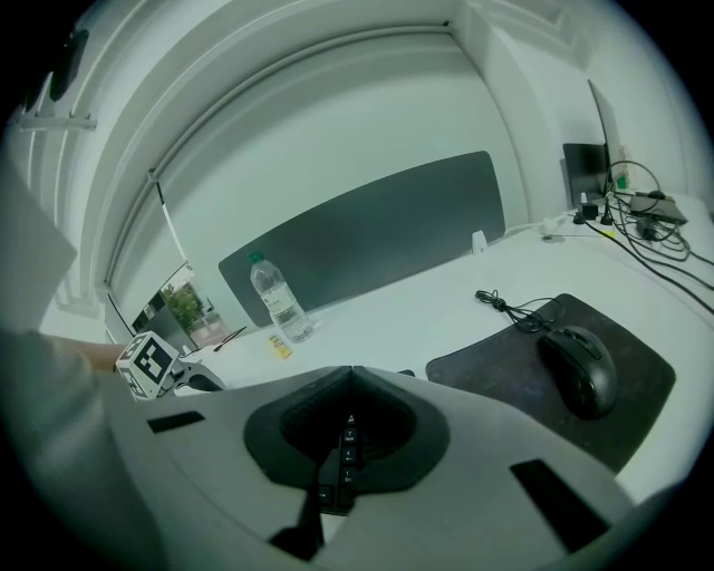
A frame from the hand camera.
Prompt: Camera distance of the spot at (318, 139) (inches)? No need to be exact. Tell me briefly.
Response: From where the picture was taken, the spot at (318, 139) is about 21 inches away.

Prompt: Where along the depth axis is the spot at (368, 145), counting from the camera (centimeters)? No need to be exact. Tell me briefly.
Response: From where the picture was taken, the spot at (368, 145) is about 53 centimeters away.

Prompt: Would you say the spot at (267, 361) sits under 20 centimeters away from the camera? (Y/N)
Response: N

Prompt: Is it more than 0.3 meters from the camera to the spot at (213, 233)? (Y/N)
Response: Y

